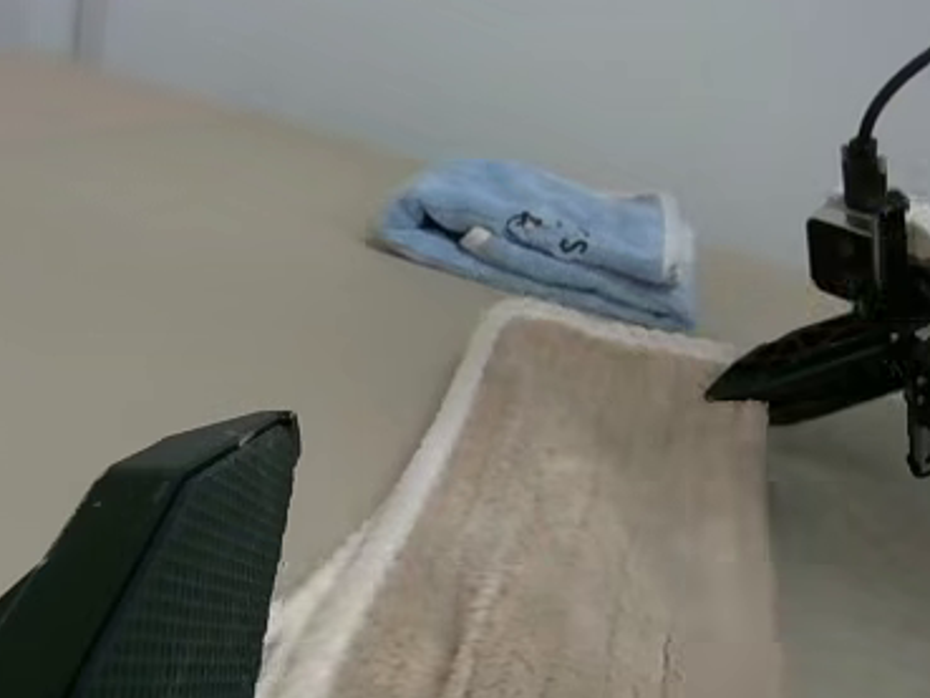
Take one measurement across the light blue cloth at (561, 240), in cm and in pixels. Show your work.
True size ~ 15.3 cm
Edge pixels: (388, 204), (694, 268)
Apparent size = sqrt((694 - 388)**2 + (268 - 204)**2) = 313 px
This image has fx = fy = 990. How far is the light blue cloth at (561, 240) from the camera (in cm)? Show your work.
Depth = focal length * true size / apparent size = 990 * 15.3 / 313 = 48.4 cm
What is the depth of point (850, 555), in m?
0.298
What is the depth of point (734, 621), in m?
0.248
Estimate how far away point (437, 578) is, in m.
0.237
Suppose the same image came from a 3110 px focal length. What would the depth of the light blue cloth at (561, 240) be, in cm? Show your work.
Depth = focal length * true size / apparent size = 3110 * 15.3 / 313 = 152.0 cm
